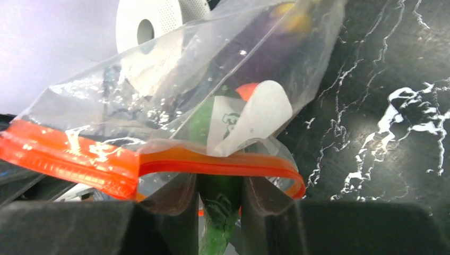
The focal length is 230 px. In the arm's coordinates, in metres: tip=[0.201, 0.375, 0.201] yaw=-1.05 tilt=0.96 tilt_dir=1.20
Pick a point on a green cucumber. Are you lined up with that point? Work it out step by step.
Green cucumber: at (217, 204)
Going straight down, the gripper lands at: (320, 125)
Gap right in the image ≈ 0.023 m (measured parallel to the ground, though from here the point appears left of the landing spot)
Gap up in the image ≈ -0.012 m
Image right, in the arm's axes = (cos(yaw), sin(yaw)) = (cos(-1.05), sin(-1.05)) = (0.498, -0.867)
Image up, in the arm's axes = (-sin(yaw), cos(yaw)) = (0.867, 0.498)
Move = gap right · image right + gap up · image up = 0.023 · (0.498, -0.867) + (-0.012) · (0.867, 0.498) = (0.001, -0.026) m
Goal = tip + move = (0.201, 0.375) + (0.001, -0.026) = (0.202, 0.349) m
Distance to move = √(0.001² + (-0.026)²) = 0.026 m
Lined up (within 0.02 m)? 0.026 ≥ 0.02, so no
